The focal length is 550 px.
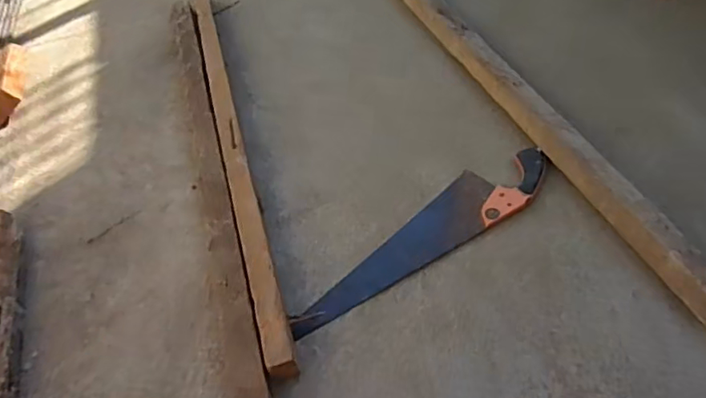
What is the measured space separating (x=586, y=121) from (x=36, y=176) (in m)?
0.985

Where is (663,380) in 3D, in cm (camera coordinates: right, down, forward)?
(36.8, 21.5, 62.3)

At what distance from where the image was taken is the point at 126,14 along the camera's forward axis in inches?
57.22

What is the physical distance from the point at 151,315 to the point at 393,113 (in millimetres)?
543

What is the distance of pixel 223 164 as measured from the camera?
0.910m

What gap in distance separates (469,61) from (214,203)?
515mm

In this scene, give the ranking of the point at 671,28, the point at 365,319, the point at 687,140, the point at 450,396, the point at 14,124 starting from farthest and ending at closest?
the point at 14,124
the point at 671,28
the point at 687,140
the point at 365,319
the point at 450,396

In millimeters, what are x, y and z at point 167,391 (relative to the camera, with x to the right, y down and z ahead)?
(-229, 240, 723)

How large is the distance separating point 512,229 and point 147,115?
735 mm

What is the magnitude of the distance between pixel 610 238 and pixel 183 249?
0.626 metres

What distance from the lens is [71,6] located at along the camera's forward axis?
1483mm

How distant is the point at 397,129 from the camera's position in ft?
3.291

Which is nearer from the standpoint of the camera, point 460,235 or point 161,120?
point 460,235

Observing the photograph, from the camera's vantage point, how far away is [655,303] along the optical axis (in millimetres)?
684

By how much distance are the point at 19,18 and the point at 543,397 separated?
1.491 meters

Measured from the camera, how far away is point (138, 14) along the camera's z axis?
145.1cm

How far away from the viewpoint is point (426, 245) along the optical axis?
790 mm

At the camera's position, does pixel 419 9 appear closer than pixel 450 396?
No

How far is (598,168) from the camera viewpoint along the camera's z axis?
77.8 cm

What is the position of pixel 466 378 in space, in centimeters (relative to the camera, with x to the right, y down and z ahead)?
(14.0, 21.8, 66.5)

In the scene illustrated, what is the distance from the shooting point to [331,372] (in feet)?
2.278

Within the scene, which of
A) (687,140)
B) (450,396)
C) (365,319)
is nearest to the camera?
(450,396)
